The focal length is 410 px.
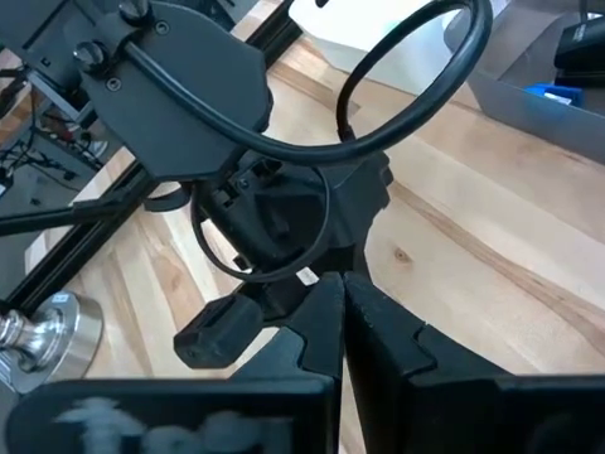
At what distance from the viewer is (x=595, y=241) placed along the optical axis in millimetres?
262

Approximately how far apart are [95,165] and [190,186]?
65.29 inches

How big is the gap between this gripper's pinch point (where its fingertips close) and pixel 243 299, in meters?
0.10

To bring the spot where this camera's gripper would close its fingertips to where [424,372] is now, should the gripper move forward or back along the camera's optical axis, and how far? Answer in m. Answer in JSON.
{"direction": "back", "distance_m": 0.050}

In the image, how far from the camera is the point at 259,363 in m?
0.06

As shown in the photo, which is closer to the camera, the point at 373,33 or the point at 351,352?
the point at 351,352

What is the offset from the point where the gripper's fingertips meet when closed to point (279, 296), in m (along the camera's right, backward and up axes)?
(-0.025, -0.108, -0.018)

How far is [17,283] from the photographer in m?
0.66

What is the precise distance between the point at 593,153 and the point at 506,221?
7.2 cm

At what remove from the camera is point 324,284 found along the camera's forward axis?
96 mm

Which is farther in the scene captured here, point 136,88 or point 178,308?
point 178,308

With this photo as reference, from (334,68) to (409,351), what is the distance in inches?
19.04

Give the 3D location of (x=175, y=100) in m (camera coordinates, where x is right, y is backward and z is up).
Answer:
(-0.046, -0.150, 0.046)

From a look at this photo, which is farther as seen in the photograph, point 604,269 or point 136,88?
point 604,269

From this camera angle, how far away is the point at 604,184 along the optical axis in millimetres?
275

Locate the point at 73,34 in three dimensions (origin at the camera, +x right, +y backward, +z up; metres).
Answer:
(-0.081, -0.146, 0.068)

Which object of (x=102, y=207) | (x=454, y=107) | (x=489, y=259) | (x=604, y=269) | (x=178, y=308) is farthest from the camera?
(x=102, y=207)

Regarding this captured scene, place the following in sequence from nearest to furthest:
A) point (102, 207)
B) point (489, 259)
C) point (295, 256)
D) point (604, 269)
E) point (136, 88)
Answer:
point (136, 88), point (295, 256), point (604, 269), point (489, 259), point (102, 207)

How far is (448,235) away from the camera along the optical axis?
319mm

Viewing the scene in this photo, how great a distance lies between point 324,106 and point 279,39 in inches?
6.76

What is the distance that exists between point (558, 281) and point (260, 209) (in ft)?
0.66

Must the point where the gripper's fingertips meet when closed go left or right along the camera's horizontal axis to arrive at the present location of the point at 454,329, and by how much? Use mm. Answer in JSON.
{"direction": "right", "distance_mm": 93}

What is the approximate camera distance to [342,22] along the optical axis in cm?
44.4

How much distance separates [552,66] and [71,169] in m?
1.71

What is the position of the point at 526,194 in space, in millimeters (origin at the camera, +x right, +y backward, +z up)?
(166, -300, 24)

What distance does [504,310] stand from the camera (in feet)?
0.89

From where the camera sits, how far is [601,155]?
0.27 metres
